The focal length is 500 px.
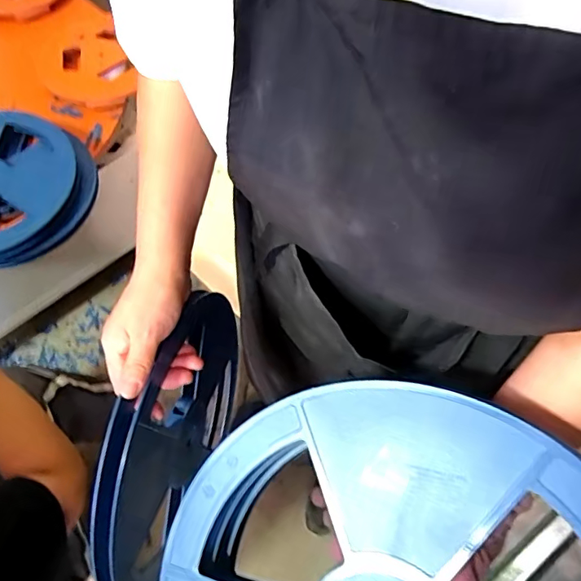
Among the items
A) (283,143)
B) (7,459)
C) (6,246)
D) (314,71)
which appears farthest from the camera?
(6,246)

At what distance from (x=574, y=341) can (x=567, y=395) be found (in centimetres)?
3.7

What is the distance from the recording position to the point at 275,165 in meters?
0.295

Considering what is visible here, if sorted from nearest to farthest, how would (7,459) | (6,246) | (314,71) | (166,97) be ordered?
(314,71), (166,97), (7,459), (6,246)

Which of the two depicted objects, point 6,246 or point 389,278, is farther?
point 6,246

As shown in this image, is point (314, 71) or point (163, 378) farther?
point (163, 378)

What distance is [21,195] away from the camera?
0.823m

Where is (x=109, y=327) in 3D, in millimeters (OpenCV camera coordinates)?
(-152, 31, 408)

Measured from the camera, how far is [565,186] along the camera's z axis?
0.218 metres

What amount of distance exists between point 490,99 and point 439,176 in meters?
0.043

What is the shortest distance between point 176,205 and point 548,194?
28.0 cm

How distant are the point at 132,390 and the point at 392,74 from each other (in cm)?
29.0

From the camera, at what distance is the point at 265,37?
0.834 ft

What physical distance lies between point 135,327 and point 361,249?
0.195 m

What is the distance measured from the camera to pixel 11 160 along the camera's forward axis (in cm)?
86.6

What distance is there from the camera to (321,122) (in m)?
0.266

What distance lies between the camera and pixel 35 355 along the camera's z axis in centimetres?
123.3

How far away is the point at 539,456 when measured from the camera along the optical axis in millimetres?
307

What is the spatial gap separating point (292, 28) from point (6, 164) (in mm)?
790

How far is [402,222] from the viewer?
0.282 meters

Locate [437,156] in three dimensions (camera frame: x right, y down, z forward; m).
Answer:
(0.065, -0.060, 0.240)

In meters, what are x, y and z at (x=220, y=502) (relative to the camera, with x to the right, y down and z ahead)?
(-0.054, 0.161, 0.370)

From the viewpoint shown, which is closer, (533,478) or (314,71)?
(314,71)
